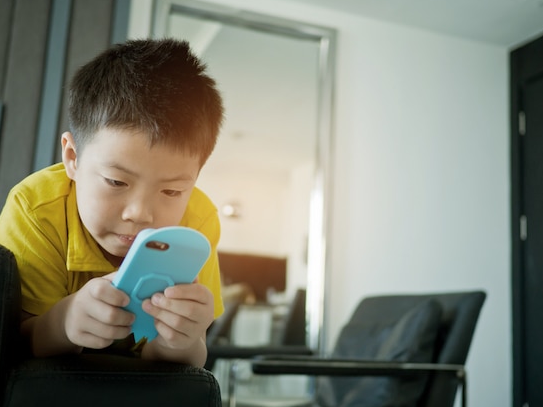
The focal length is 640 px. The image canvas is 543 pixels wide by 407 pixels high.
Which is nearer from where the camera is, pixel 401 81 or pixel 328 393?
pixel 328 393

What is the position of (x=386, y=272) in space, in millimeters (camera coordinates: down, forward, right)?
(362, 3334, 604)

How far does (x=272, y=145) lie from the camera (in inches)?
137

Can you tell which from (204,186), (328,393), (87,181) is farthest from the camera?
(204,186)

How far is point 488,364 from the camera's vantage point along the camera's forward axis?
3.45m

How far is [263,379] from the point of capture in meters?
3.28

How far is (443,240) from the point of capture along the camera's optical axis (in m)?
3.46

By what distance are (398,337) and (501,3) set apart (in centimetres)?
209

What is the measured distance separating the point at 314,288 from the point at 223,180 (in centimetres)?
76

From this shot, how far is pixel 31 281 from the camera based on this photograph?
2.57 feet

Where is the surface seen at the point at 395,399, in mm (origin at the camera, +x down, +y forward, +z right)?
(554, 1796, 351)

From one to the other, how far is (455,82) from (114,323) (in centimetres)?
333

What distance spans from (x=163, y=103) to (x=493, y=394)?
3156 mm

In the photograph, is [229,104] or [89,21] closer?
[89,21]

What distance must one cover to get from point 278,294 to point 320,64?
4.10 feet

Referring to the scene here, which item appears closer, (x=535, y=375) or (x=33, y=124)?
(x=33, y=124)

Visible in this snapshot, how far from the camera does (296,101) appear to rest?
3.40m

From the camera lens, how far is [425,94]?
11.6ft

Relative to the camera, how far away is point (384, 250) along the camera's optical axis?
3346 mm

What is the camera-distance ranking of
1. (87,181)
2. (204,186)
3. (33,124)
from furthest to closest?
1. (204,186)
2. (33,124)
3. (87,181)

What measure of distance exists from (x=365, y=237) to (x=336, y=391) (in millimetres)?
1359

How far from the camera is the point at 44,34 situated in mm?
2681

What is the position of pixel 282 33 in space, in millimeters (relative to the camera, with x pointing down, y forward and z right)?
(-892, 3333, 58)
